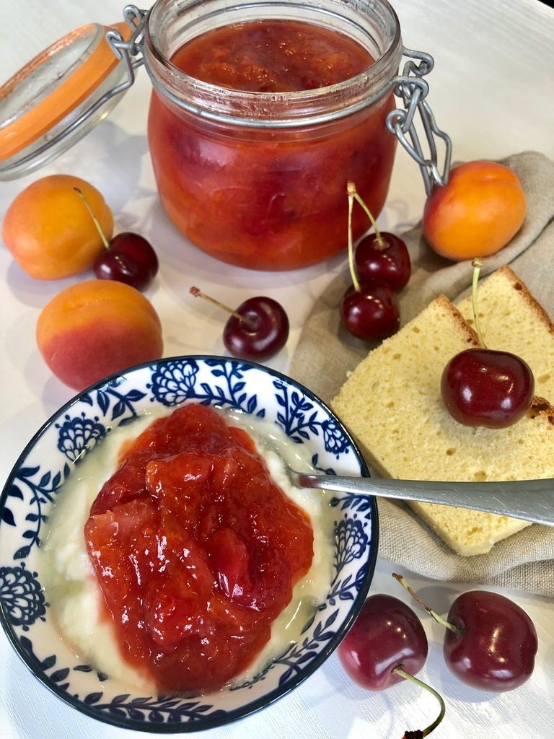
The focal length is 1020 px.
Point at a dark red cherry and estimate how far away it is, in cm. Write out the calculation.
Position in the image: (490, 641)
Edges: (466, 592), (513, 688)
Size in pixels = √((513 − 466)² + (688 − 592)²) = 107 px
True size ≈ 3.1 cm
Depth = focal length × true size / size in pixels = 1020 × 3.1 / 107 = 29.6 cm
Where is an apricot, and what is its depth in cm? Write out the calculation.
Position in the image: (97, 331)
Edges: (39, 344), (159, 319)
Size in pixels = √((159 − 39)² + (344 − 319)²) = 123 px
True size ≈ 4.1 cm
Depth = focal length × true size / size in pixels = 1020 × 4.1 / 123 = 34.0 cm
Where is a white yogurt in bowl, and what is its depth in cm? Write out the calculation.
Position in the image: (84, 584)
Edges: (40, 579), (332, 515)
Size in pixels = √((332 − 40)² + (579 − 515)²) = 299 px
True size ≈ 8.5 cm
Depth = focal length × true size / size in pixels = 1020 × 8.5 / 299 = 29.0 cm
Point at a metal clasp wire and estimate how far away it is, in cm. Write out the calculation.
Position in the image: (407, 124)
Edges: (404, 47), (432, 190)
Size in pixels = √((432 − 404)² + (190 − 47)²) = 146 px
True size ≈ 4.9 cm
Depth = focal length × true size / size in pixels = 1020 × 4.9 / 146 = 34.2 cm
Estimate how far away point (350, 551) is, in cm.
28.6
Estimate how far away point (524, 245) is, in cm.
38.2
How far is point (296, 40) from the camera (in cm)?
35.2
